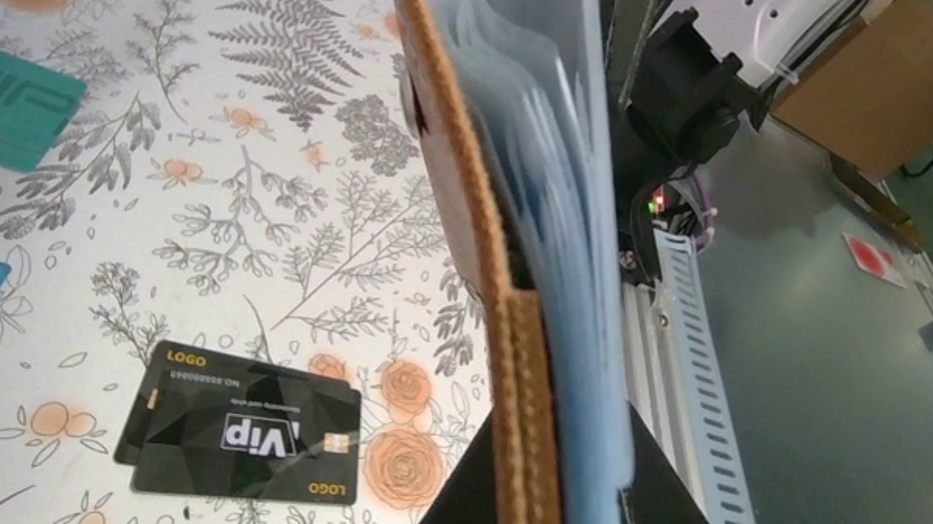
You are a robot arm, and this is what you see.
Camera directions only: what left/right, up/down and forward/back move takes the brown cover @ (x=520, y=436) to the black card @ (x=252, y=437)? Use cm.
Answer: left by 12.3 centimetres; down by 8.0 centimetres; forward by 21.8 centimetres
Given a maximum jaw aperture of 3 centimetres, is the black card too wide to be grasped between the jaws?
Answer: yep
